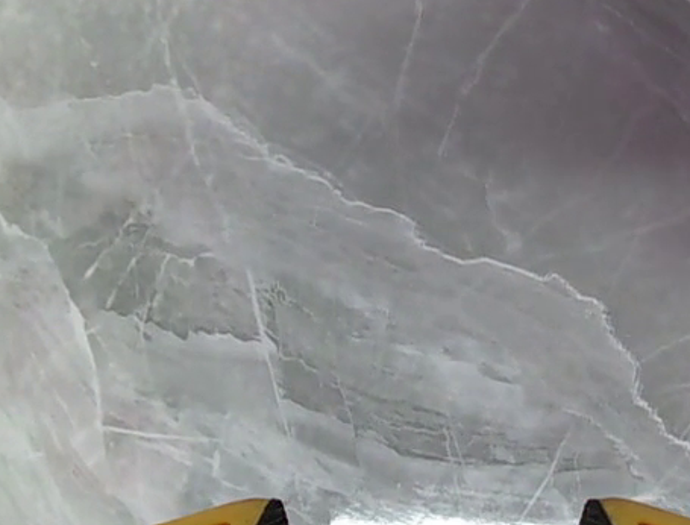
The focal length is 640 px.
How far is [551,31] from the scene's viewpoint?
0.133m

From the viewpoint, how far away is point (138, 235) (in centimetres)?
21.1

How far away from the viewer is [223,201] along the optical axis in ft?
0.619

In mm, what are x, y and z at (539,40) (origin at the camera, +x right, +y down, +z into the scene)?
(44, -50, 135)

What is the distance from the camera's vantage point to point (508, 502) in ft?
0.510

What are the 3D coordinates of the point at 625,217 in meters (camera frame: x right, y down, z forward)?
(0.061, -0.009, 0.131)

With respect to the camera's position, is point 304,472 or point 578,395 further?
point 304,472

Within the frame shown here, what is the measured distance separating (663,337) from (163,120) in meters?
0.160

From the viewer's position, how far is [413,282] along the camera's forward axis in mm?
160

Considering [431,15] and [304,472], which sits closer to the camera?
[431,15]

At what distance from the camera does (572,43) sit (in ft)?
0.431

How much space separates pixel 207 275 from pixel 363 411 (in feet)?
0.211

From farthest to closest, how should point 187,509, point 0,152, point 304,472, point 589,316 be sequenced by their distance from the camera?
1. point 0,152
2. point 187,509
3. point 304,472
4. point 589,316

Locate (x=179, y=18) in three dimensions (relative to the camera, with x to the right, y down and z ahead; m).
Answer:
(-0.055, -0.076, 0.191)

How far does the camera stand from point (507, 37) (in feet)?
0.456

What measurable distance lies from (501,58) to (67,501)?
274mm

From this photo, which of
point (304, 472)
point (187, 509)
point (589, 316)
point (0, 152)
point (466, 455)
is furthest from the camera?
point (0, 152)

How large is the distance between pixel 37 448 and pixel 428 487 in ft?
0.694

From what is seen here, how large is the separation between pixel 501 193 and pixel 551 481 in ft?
0.241

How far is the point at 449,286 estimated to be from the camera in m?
0.156

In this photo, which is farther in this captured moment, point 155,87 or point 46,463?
point 46,463

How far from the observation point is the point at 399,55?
0.504 ft

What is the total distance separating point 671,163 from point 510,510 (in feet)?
0.317
